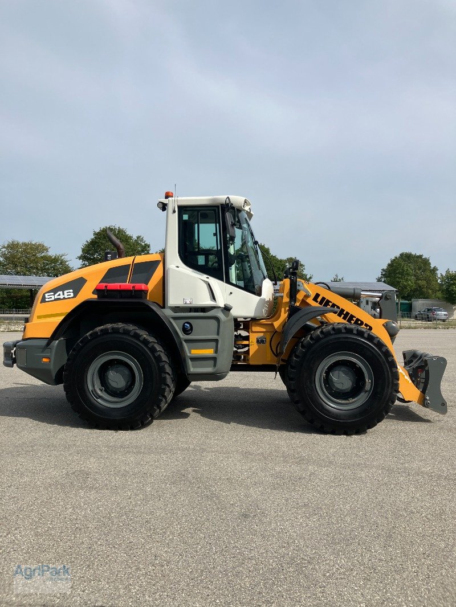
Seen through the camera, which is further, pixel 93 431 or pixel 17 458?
pixel 93 431

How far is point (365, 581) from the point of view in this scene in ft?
7.39

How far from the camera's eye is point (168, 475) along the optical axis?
3633mm

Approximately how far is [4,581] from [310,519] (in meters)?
1.79

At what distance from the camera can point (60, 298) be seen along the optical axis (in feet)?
18.1

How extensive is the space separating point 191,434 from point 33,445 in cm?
159

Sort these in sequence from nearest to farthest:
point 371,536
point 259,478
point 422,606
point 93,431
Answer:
1. point 422,606
2. point 371,536
3. point 259,478
4. point 93,431

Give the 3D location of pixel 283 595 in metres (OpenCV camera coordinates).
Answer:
(0.26, 1.41, 2.14)

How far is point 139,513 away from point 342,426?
2.67 meters

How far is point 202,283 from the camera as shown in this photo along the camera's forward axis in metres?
5.34

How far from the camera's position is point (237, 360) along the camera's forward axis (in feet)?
18.8

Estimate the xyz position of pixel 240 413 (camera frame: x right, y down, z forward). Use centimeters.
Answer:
(16, 145, 587)

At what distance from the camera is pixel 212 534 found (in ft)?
8.80

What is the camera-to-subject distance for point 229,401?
6.60m

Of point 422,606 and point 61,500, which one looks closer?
point 422,606

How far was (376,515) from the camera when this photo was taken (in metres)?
2.97

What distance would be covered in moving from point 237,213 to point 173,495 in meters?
3.53

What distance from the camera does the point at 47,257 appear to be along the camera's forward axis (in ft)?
188

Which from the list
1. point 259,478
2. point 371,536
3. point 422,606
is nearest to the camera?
point 422,606

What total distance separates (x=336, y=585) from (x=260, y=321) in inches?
143

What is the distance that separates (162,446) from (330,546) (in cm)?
223

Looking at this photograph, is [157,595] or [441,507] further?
[441,507]

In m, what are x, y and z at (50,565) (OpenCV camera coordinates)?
(-0.95, 1.40, 2.37)
